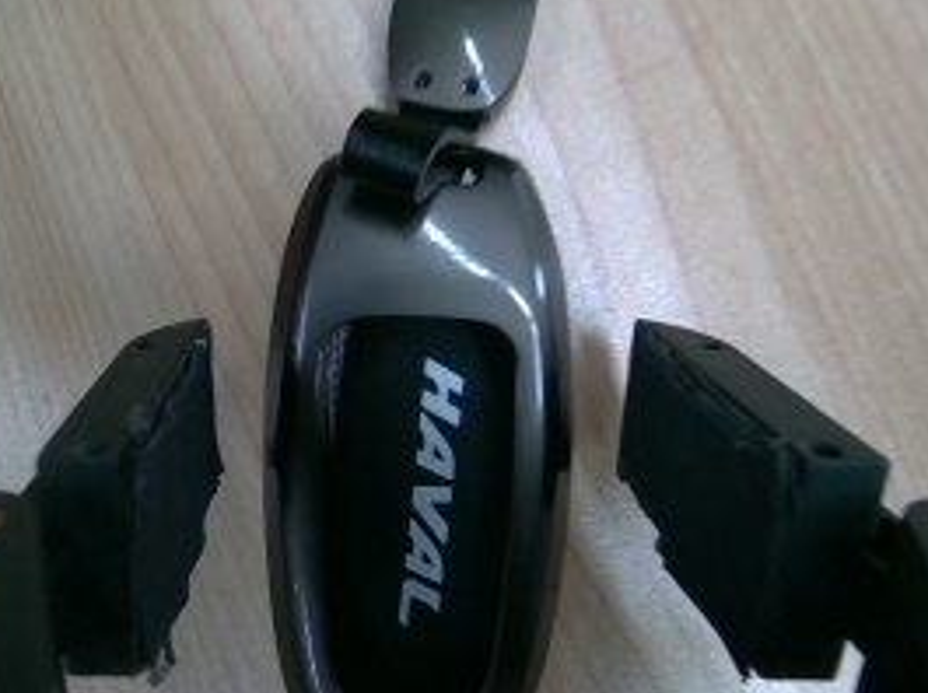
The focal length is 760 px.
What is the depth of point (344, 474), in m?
0.099
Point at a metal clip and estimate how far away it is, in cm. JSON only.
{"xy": [464, 12], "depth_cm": 10.9}
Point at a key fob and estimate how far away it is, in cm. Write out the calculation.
Position in the image: (414, 400)
Endpoints: (267, 434), (569, 434)
Apparent size = 569 - 267 = 302 px
Real size ≈ 3.4 cm
Depth = focal length · real size / apparent size = 760 · 3.4 / 302 = 8.6 cm
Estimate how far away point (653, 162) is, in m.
0.116
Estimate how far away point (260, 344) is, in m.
0.119
